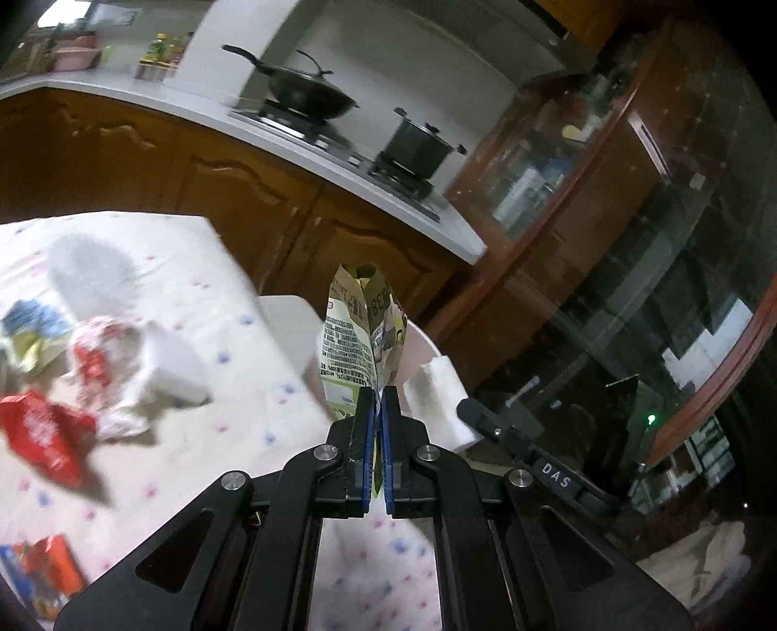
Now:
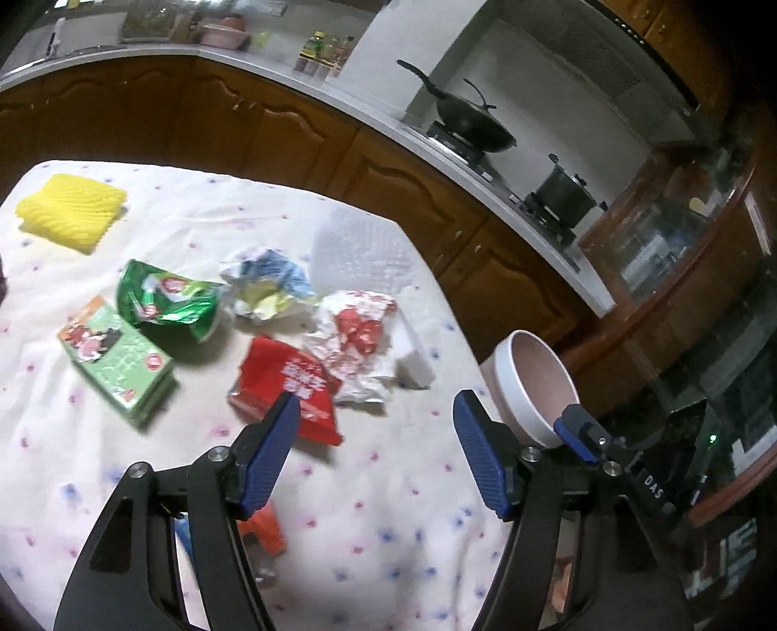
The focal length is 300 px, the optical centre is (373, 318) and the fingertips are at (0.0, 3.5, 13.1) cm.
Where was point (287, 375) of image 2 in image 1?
[27, 427]
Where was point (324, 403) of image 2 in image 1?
[64, 448]
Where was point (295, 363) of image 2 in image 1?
[33, 412]
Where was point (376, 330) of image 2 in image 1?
[102, 357]
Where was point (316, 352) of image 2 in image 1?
[70, 393]
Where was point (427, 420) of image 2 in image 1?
[210, 440]
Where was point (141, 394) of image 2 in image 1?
out of view
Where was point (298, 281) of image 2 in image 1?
[50, 323]
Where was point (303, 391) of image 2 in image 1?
[44, 439]
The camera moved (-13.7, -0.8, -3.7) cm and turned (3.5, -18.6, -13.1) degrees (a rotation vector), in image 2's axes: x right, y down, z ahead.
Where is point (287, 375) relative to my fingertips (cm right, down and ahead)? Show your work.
Same point in image 1: (27, 427)
Lens distortion: too large to triangulate
Estimated depth ≈ 17.9 cm
Right of the camera ≈ -5.3 cm
Down from the camera ≈ 3.5 cm
Offset = (right, down, depth) - fingertips = (-5.3, 3.5, 17.9) - (0.0, 3.5, 13.1) = (-5.3, 0.0, 4.8) cm
Between the fingers? no
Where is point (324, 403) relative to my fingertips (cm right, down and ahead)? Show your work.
Same point in image 1: (64, 448)
Lens distortion: too large to triangulate
Estimated depth ≈ 18.4 cm
Right of the camera ≈ -3.1 cm
Down from the camera ≈ 5.4 cm
Offset = (right, down, depth) - fingertips = (-3.1, 5.4, 18.4) - (0.0, 3.5, 13.1) = (-3.1, 1.9, 5.3) cm
Between the fingers? no
